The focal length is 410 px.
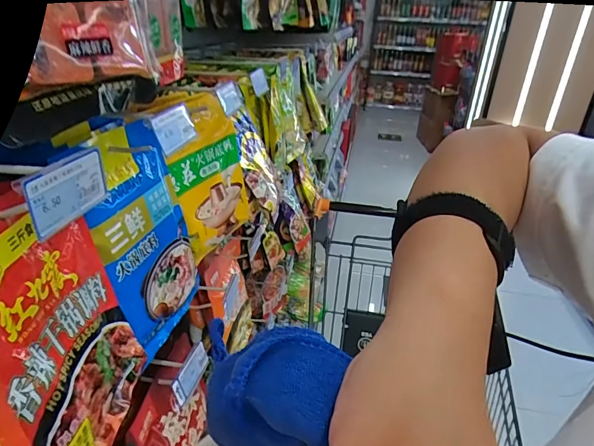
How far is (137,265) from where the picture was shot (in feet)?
1.607

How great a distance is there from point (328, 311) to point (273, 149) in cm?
48.1

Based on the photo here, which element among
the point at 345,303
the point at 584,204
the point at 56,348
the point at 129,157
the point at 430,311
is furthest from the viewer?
the point at 345,303

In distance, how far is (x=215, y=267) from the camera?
37.02 inches

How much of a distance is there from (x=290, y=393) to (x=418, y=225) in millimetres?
122

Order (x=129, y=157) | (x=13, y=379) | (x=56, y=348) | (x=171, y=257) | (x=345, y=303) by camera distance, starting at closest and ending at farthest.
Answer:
(x=13, y=379) < (x=56, y=348) < (x=129, y=157) < (x=171, y=257) < (x=345, y=303)

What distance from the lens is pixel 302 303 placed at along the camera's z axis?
187.8cm

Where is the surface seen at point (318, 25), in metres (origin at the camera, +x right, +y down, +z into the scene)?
(0.083, -0.760, 1.557)

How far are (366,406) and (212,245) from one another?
23.18 inches

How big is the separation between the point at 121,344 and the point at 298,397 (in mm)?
360

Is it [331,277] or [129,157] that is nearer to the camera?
[129,157]

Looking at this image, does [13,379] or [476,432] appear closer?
[476,432]

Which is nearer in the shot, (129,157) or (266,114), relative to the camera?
(129,157)

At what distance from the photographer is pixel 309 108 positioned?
1.473m

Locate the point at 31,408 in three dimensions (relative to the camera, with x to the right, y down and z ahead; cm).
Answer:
(-20.4, 14.3, 31.1)

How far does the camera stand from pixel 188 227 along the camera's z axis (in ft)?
2.082

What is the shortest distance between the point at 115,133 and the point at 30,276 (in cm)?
20.7

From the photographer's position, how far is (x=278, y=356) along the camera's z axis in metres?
0.182

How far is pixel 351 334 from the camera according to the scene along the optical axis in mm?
1059

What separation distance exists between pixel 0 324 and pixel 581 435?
1.214ft

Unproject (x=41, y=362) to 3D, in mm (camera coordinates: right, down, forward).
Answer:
(-208, 114, 330)

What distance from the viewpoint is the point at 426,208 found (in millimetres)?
247

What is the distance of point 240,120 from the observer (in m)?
0.818
